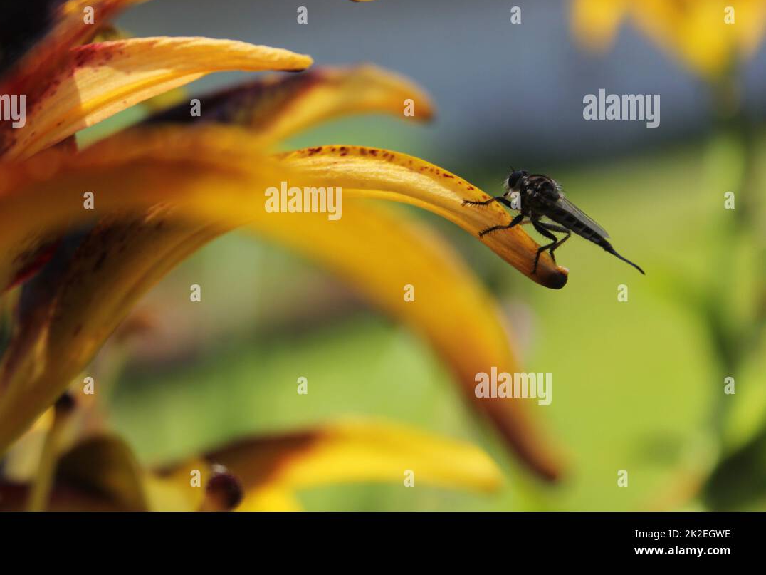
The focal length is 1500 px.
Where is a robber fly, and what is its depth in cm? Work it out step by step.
Pixel: (549, 208)
Opposite edges: (464, 202), (644, 273)
Span in the image = sqrt((644 - 464)^2 + (273 - 202)^2) = 193 px
Actual span: about 1.9 cm
Distance = focal length * actual span / span in the image = 1500 * 1.9 / 193 = 14.8 cm
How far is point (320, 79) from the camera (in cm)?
14.1
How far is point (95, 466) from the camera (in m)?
0.13
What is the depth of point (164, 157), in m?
0.10
